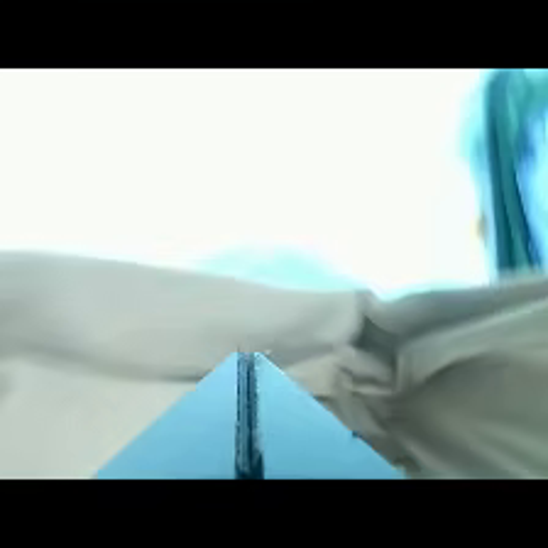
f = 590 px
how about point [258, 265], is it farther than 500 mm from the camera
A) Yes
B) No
B
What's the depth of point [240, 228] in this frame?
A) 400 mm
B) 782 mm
A
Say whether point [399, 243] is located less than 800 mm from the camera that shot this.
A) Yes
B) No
A
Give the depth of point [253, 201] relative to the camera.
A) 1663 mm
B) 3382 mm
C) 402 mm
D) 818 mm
C
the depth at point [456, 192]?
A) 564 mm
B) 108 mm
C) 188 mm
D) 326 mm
A
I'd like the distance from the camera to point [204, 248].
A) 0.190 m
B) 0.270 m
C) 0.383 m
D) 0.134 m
C
